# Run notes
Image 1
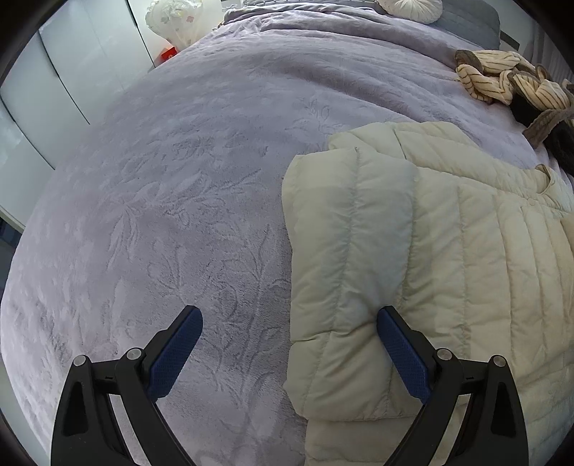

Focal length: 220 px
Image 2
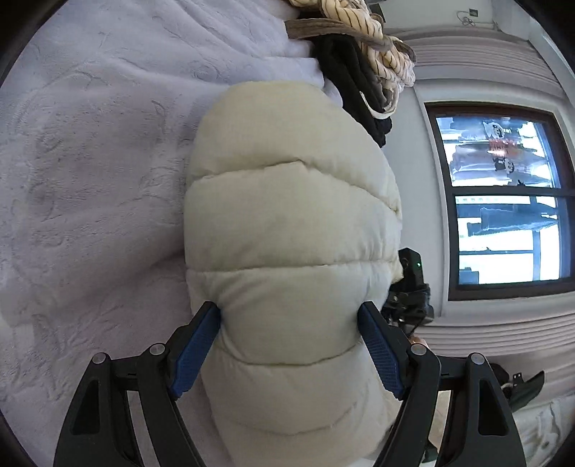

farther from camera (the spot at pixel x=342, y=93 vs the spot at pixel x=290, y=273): the spot at pixel x=342, y=93
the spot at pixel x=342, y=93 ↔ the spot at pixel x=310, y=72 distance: 110mm
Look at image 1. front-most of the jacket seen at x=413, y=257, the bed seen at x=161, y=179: the jacket
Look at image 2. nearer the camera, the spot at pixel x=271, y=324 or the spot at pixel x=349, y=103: the spot at pixel x=271, y=324
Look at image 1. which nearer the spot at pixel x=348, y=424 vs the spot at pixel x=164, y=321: the spot at pixel x=348, y=424
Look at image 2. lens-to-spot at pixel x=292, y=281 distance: 92mm
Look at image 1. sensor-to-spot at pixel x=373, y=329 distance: 95mm
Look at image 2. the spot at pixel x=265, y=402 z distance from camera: 91mm
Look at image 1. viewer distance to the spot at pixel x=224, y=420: 101mm
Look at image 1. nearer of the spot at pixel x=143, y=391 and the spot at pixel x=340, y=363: the spot at pixel x=143, y=391
